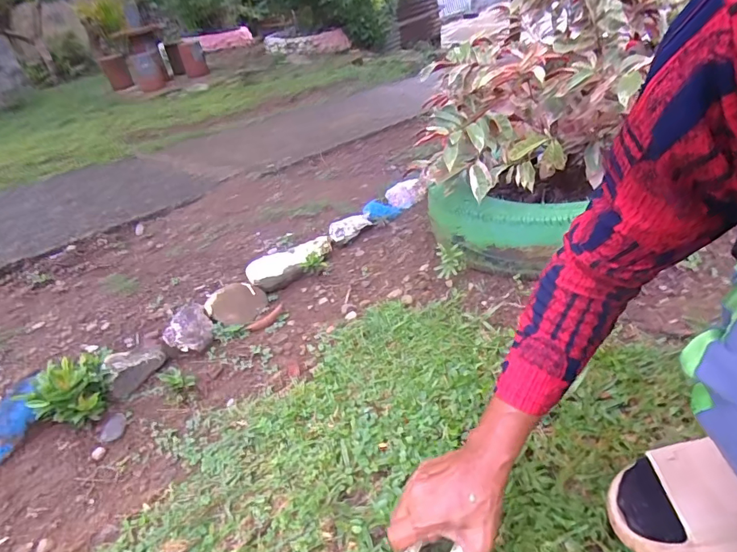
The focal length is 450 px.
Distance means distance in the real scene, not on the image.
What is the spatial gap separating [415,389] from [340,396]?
0.115 metres

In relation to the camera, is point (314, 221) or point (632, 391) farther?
point (314, 221)

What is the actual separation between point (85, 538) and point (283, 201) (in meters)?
1.198

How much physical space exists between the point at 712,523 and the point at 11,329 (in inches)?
54.01

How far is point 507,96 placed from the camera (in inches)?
30.18

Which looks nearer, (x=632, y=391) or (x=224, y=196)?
(x=632, y=391)

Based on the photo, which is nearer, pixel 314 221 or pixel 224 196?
pixel 314 221

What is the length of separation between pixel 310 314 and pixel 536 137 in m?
0.530

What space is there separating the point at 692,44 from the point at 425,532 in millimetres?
398

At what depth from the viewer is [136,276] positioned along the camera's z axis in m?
1.270

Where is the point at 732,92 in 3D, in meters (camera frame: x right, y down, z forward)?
(0.152, -0.077, 0.186)

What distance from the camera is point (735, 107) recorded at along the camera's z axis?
18.9 centimetres

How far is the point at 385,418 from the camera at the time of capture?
61.9 centimetres

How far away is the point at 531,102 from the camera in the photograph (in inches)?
29.66

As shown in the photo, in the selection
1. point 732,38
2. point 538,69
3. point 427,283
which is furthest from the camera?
point 427,283

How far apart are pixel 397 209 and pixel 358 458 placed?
2.744 ft

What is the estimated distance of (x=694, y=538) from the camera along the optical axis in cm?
41.0

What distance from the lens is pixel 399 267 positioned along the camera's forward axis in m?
1.010

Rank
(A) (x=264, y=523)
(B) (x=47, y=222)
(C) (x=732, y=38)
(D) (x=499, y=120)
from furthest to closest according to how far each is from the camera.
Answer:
(B) (x=47, y=222), (D) (x=499, y=120), (A) (x=264, y=523), (C) (x=732, y=38)

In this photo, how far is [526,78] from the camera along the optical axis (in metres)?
0.736

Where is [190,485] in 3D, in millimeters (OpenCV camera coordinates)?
(-234, 275, 586)

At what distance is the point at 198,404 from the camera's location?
73.0 cm

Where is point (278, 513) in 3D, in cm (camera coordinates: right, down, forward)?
(-10.6, 27.9, 52.3)
